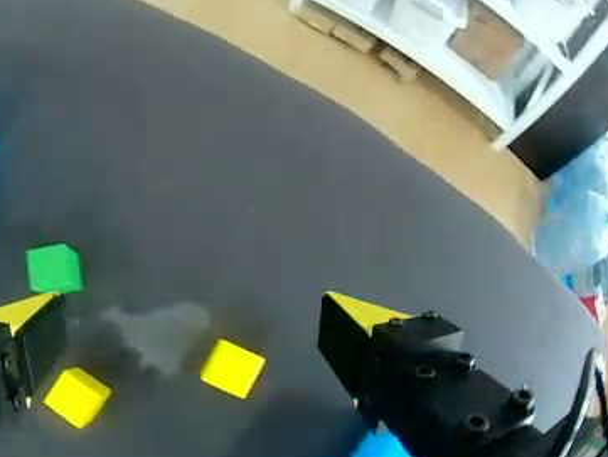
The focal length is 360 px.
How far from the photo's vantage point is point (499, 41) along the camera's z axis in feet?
3.691

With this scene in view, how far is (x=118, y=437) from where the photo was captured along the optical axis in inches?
7.79

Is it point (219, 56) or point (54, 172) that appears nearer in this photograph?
point (54, 172)

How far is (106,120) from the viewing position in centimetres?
25.9

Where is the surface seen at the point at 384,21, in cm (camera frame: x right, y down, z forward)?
(37.2, -79.1, 123.1)

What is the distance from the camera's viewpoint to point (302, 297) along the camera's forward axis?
266 millimetres

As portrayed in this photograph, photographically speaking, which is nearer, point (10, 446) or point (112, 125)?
point (10, 446)

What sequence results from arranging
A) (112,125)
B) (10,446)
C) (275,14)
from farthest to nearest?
(275,14) → (112,125) → (10,446)

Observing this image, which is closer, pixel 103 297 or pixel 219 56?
pixel 103 297

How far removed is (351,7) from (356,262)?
1.310 meters

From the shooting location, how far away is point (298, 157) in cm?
29.9

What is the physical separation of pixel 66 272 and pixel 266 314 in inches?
5.63

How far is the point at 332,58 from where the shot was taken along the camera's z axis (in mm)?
1301

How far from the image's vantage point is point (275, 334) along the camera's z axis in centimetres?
25.2

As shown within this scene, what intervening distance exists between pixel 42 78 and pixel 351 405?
400mm

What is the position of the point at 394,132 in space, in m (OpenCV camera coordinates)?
(0.347, -0.335, 1.255)

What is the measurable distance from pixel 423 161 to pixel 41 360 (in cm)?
131.8

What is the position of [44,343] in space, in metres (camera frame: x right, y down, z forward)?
(-0.066, 0.035, 0.074)

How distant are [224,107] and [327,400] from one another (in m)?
0.257

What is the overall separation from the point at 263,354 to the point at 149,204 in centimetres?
14.2

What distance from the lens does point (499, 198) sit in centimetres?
130.9

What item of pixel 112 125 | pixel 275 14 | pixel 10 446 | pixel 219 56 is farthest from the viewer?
pixel 275 14

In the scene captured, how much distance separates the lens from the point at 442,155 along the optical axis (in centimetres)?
128.4
